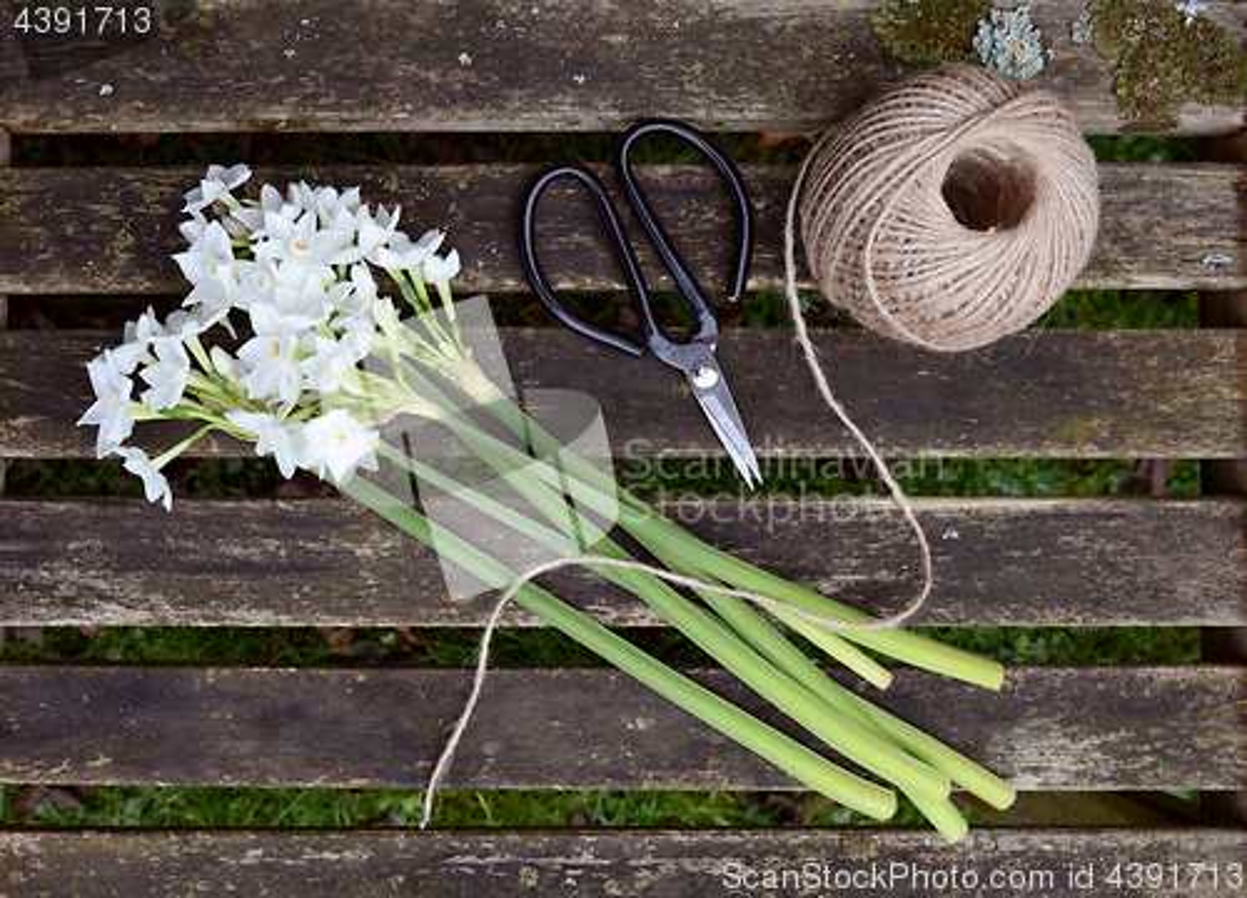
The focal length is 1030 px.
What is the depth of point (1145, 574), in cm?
47.3
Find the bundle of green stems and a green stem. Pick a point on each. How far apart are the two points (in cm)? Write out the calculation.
Bundle of green stems: pixel (692, 619), depth: about 43.4 cm
Green stem: pixel (729, 644), depth: about 43.5 cm
Gap across the image: about 1.9 cm
Depth gap = 43.5 - 43.4 = 0.1 cm
Distance = sqrt(gap across the image^2 + depth gap^2) = sqrt(1.9^2 + 0.1^2) = 1.9 cm
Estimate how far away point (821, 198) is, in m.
0.419
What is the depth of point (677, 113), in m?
0.466
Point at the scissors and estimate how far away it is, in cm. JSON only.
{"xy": [684, 280], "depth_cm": 44.5}
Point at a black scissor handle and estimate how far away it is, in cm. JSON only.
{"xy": [664, 240], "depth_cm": 44.7}
